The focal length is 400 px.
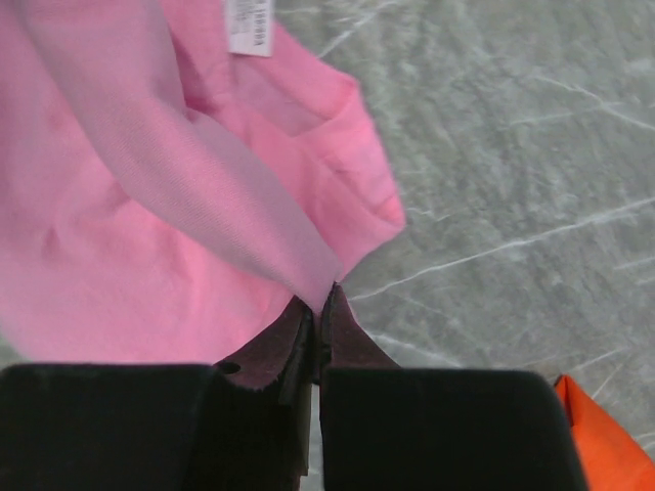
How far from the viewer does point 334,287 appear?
14.1 centimetres

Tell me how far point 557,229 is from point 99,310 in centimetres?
28.6

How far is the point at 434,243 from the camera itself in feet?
0.833

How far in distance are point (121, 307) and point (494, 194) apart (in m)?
0.230

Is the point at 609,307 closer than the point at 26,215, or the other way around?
the point at 26,215

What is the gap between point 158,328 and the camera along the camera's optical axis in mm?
222

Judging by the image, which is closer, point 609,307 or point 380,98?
point 380,98

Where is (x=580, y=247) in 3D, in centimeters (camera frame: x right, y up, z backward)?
(17.0, -0.3, -27.7)

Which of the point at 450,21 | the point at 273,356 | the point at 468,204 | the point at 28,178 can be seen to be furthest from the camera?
the point at 468,204

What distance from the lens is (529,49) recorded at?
0.773ft

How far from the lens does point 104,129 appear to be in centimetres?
15.6

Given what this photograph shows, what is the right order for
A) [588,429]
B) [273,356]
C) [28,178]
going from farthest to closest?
[588,429]
[28,178]
[273,356]

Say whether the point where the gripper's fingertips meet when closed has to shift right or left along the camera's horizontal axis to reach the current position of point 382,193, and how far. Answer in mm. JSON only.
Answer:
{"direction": "right", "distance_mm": 32}

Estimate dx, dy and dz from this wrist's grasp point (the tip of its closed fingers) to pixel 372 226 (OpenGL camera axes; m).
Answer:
(0.026, 0.028, -0.084)

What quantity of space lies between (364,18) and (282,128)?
0.073 m

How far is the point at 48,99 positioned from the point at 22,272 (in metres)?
0.089

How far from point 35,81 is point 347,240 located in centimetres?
17.2

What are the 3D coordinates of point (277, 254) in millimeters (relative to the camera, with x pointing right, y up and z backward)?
(-21, -4, -146)

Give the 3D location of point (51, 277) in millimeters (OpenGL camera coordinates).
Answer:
(-149, -18, -209)

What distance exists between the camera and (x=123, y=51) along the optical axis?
154 millimetres

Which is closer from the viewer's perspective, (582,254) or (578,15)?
(578,15)

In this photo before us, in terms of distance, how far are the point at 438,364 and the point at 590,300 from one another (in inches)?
4.80

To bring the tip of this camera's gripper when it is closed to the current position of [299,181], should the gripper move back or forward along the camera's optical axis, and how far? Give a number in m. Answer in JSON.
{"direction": "forward", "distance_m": 0.074}

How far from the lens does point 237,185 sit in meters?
0.148

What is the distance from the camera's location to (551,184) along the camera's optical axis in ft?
0.853

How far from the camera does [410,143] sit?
235 millimetres

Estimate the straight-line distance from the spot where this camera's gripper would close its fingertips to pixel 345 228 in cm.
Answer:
8.7
